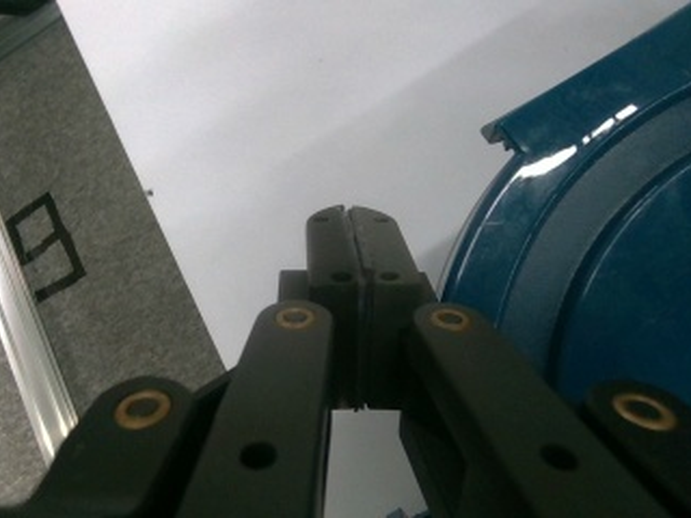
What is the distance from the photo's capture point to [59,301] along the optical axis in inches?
38.24

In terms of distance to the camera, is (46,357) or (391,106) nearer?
(391,106)

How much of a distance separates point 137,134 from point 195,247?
5.3 cm

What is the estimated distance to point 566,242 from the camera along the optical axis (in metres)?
0.097

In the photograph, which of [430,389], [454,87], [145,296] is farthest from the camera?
[145,296]

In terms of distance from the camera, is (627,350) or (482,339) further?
(627,350)

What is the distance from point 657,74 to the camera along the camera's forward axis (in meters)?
0.094

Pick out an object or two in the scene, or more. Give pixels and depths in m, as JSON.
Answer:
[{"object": "blue container", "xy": [635, 216], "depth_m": 0.097}, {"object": "aluminium rail", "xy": [9, 314], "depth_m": 0.982}]

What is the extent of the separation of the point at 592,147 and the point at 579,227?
0.052ft

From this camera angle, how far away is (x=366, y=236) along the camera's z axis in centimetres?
10.2

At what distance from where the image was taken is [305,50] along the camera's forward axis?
0.178m

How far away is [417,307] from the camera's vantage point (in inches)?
3.21

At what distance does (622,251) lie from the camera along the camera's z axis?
0.320ft

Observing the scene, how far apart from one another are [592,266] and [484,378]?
1.90 inches

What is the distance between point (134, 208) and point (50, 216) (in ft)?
0.683

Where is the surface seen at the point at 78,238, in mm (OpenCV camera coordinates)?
(-583, -45, 984)

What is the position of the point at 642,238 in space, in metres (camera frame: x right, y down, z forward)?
(0.059, -0.004, 0.097)

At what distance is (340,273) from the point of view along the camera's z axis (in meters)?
0.087
